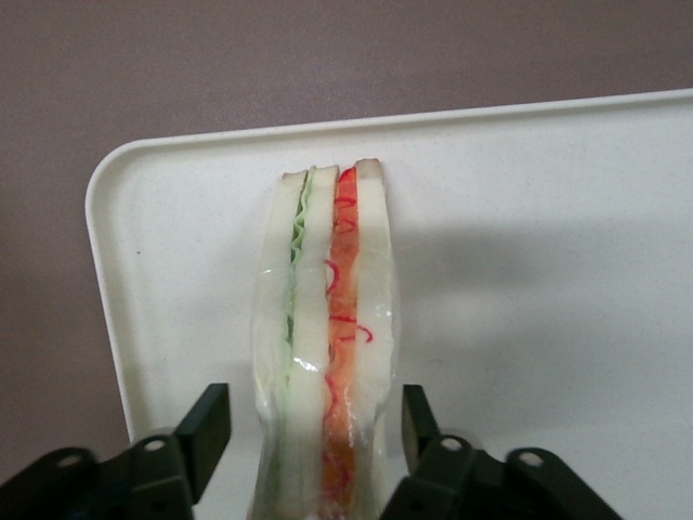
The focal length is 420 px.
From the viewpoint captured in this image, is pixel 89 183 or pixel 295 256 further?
pixel 89 183

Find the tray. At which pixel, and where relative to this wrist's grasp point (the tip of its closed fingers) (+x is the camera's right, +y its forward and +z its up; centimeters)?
(521,272), offset (9.6, 4.1, 4.9)

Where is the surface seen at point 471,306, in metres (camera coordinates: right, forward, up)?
(0.061, 0.209, -0.020)

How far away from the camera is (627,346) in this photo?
0.686ft

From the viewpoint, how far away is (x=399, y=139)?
196 millimetres

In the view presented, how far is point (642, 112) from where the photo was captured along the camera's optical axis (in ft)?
0.621

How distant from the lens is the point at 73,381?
9.04 inches

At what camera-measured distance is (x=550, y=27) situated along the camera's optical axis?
185 mm

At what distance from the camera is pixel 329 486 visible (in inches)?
4.68

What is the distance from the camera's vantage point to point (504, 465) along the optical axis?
105mm

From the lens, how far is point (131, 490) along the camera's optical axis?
0.294 feet

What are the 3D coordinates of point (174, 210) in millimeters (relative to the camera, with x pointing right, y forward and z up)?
(-86, 206, 27)

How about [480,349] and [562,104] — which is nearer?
[562,104]

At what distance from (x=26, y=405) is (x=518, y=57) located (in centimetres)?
31.2

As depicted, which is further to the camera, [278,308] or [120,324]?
[120,324]

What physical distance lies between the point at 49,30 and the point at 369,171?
165mm

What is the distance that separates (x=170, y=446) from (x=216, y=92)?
0.157 m

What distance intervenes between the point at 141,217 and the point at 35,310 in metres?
0.082
